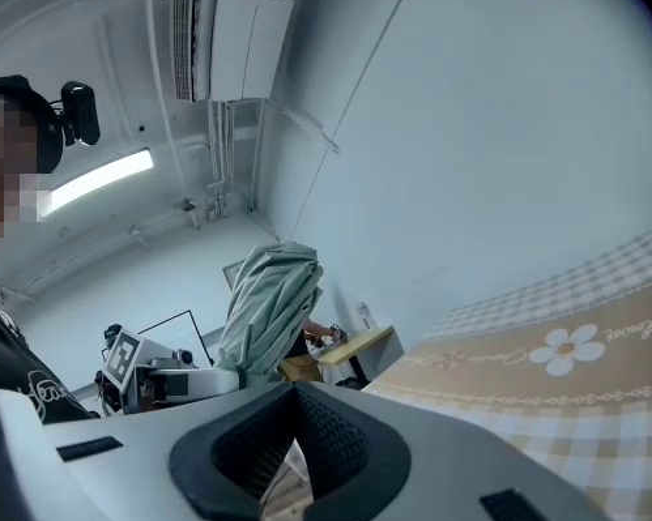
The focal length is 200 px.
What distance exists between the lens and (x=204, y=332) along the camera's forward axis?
2.09 metres

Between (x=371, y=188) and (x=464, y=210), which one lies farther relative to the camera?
(x=371, y=188)

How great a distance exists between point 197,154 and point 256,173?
789 mm

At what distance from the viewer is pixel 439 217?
3.298ft

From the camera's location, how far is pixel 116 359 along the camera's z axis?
128 mm

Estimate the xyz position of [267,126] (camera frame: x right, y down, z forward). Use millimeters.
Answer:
(-611, -1540, 1977)

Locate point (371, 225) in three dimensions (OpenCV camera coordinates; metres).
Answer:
(0.328, -0.254, 1.423)

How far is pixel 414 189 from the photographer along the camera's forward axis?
42.14 inches

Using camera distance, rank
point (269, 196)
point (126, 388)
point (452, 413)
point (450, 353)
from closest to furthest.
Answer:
1. point (126, 388)
2. point (452, 413)
3. point (450, 353)
4. point (269, 196)

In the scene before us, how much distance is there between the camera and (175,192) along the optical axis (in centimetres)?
216.7

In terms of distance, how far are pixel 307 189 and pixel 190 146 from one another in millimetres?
1408

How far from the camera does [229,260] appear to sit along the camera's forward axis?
2.61 meters

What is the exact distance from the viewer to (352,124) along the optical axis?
1.22 m

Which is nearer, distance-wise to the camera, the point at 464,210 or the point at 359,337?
the point at 464,210

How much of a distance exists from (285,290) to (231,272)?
2707 millimetres

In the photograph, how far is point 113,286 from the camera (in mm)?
1767

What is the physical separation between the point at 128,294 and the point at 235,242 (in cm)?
171.7

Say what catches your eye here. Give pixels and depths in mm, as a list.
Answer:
- umbrella (269, 299): 163 mm
